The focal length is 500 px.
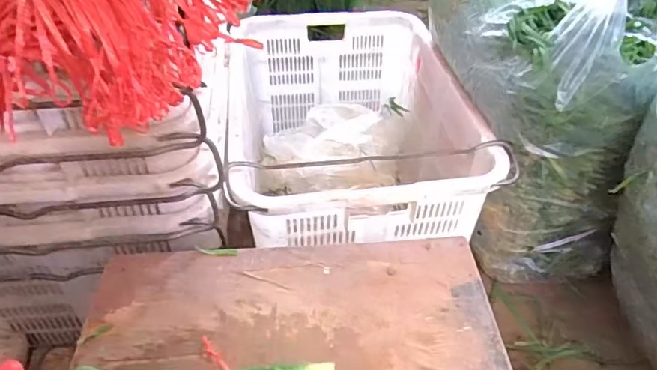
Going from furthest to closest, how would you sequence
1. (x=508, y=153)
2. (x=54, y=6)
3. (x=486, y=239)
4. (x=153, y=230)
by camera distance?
(x=486, y=239) → (x=508, y=153) → (x=153, y=230) → (x=54, y=6)

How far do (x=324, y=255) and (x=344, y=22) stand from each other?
0.864 m

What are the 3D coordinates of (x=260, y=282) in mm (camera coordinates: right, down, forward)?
(-89, 129, 672)

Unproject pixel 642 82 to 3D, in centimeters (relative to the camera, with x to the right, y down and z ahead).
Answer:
(50.7, -16.6, 79.0)

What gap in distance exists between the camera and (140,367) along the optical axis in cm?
58.7

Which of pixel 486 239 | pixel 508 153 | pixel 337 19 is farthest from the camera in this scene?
pixel 337 19

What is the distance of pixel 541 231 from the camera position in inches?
39.46

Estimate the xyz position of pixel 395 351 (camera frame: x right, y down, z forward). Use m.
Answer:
(0.078, 0.194, 0.589)

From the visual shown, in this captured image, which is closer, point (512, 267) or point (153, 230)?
point (153, 230)

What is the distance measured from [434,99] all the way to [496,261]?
1.336 ft

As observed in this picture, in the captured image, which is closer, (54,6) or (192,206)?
(54,6)

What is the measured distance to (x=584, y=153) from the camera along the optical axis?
2.890ft

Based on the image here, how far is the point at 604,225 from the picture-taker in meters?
1.008

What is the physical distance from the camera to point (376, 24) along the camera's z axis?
1.379 metres

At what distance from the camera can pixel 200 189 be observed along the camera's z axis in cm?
71.5

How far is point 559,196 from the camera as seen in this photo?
918 millimetres

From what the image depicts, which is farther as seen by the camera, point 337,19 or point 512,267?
point 337,19

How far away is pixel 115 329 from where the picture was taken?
622mm

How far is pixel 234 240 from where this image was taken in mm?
1221

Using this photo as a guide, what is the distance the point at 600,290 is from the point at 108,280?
36.86 inches

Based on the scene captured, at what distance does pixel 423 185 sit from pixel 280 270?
27.5cm

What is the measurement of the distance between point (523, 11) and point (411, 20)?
1.391ft

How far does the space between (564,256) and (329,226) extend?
55.3cm
